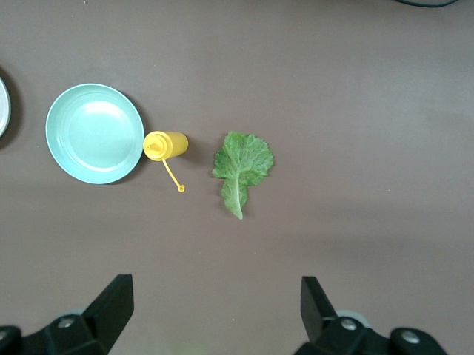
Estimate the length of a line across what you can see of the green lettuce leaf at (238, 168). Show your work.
True size ≈ 13.9 cm
Edge pixels: (222, 196), (257, 138)
Size in the image = √((257 − 222)² + (196 − 138)²) = 68 px
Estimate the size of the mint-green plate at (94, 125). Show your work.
True size ≈ 19.9 cm
Edge pixels: (95, 83), (95, 183)
Size in the image = 183 − 83 = 100 px
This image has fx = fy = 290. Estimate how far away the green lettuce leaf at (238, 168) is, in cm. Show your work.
Depth = focal length × true size / size in the image = 290 × 13.9 / 68 = 59.3 cm
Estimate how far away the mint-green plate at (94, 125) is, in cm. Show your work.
Depth = focal length × true size / size in the image = 290 × 19.9 / 100 = 57.7 cm
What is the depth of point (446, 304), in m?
0.643
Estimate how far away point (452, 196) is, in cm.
60.0
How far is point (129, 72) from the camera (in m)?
0.570
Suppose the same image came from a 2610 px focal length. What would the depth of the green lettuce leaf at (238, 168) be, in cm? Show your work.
Depth = focal length × true size / size in the image = 2610 × 13.9 / 68 = 533.5 cm
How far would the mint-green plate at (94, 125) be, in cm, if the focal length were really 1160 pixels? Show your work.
Depth = focal length × true size / size in the image = 1160 × 19.9 / 100 = 230.8 cm
